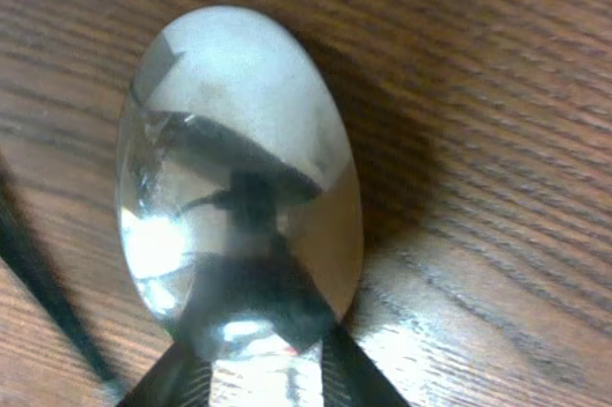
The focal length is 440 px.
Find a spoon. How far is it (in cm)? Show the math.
Location: (240, 206)
Edge pixels: (260, 14), (260, 356)
Size in the image = 356 − 14 = 342 px
True size ≈ 5.8 cm
Depth = focal length × true size / size in the image = 440 × 5.8 / 342 = 7.5 cm
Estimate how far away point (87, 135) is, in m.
0.090
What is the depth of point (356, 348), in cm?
8.0
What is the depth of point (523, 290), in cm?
9.2
